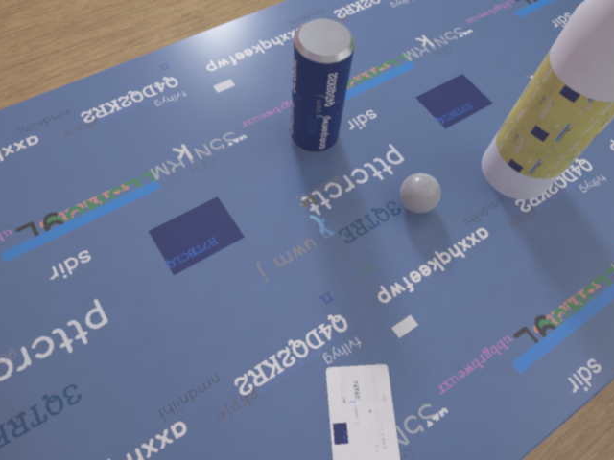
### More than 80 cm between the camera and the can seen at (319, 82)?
No.

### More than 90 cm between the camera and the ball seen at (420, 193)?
No.

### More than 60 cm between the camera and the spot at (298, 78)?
No.

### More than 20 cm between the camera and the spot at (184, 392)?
Yes.

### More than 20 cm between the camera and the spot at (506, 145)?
Yes.

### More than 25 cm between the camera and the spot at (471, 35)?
Yes.

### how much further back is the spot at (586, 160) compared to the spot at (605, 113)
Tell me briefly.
Looks like 14.9 cm.

